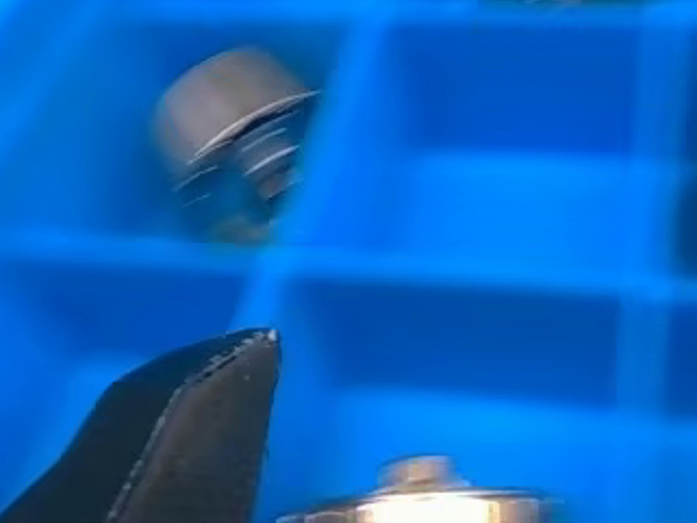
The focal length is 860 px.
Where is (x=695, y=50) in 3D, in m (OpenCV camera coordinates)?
(0.059, -0.036, 0.139)

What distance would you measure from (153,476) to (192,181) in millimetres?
87

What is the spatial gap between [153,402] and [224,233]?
76mm

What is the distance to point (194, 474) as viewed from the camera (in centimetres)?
7.7

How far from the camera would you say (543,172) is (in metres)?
0.158

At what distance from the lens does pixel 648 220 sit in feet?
0.403

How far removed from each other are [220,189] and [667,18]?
0.082m

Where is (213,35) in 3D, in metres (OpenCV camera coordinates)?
(-0.025, -0.042, 0.165)

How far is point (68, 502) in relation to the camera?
0.222 feet

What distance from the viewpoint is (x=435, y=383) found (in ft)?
0.436

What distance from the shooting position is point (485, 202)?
158mm

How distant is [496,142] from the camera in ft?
0.531

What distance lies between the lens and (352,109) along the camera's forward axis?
0.142 meters

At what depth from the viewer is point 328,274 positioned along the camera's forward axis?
0.124 metres

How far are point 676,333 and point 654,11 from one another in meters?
0.061

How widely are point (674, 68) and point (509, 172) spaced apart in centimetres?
3.7

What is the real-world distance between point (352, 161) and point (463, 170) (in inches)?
1.21

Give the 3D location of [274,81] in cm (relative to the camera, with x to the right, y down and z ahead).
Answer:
(-1.3, -3.2, 15.5)
